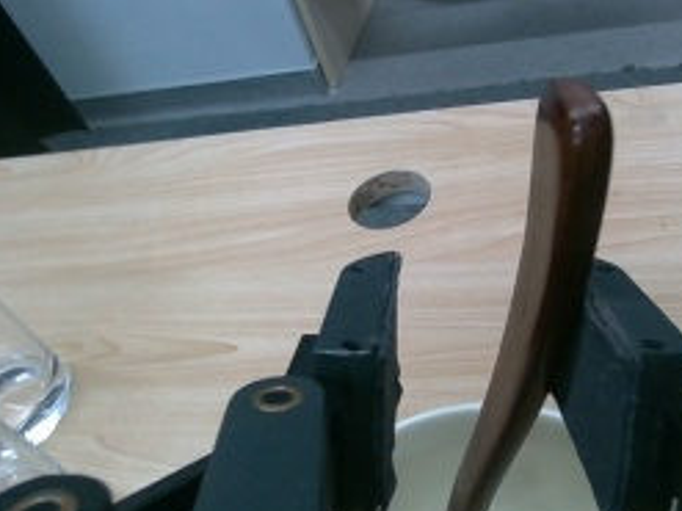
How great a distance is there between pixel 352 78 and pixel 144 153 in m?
1.244

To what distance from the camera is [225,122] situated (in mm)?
1678

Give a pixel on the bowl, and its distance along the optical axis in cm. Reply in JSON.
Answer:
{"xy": [426, 432], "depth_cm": 17.2}

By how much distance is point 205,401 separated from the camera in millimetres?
293

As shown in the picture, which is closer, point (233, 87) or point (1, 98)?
point (1, 98)

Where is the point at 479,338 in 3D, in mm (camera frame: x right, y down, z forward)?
(63, 37, 265)

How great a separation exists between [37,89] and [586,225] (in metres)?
1.667

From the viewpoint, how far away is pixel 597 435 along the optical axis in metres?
0.074

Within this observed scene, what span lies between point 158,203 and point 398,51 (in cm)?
136.9

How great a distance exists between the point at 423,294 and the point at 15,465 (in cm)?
18.1

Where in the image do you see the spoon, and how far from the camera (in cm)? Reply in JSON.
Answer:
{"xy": [550, 233], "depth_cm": 6.9}

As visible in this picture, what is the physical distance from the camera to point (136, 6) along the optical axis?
5.248ft

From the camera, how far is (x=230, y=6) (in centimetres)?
153.5

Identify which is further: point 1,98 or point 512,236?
point 1,98

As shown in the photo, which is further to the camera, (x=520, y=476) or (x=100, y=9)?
(x=100, y=9)

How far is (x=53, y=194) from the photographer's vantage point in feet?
1.552

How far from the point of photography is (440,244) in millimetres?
311

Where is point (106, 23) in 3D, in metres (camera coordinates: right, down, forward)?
(-0.601, -0.604, 1.659)

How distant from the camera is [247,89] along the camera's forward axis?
1698 mm
